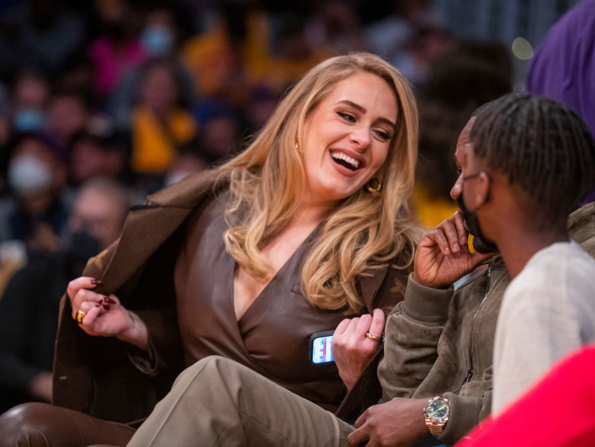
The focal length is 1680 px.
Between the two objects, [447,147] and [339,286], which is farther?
[447,147]

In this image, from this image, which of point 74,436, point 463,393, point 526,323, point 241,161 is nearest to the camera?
point 526,323

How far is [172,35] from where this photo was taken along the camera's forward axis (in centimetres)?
1293

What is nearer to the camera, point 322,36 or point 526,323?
point 526,323

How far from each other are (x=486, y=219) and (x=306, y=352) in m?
1.71

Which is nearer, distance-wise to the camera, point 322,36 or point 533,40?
point 533,40

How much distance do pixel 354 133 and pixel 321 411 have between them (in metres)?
1.22

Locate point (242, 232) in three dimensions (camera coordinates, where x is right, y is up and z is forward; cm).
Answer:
(-18, -3, 536)

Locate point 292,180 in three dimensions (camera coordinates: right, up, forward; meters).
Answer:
(-0.02, 0.14, 5.45)

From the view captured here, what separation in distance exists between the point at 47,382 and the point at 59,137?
186 inches

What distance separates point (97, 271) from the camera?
537 cm

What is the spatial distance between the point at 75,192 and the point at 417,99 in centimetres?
483

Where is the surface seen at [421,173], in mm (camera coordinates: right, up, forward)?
(552, 221, 7463)

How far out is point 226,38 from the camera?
1285 cm

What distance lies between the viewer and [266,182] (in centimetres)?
563

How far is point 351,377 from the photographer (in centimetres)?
471

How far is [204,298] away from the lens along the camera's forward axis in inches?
205

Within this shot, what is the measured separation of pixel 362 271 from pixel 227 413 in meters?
1.24

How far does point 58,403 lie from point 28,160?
5.01 meters

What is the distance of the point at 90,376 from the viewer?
5.49m

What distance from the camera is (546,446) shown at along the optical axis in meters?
2.57

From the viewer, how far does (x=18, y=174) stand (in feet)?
32.7

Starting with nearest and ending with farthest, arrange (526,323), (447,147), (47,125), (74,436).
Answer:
(526,323)
(74,436)
(447,147)
(47,125)
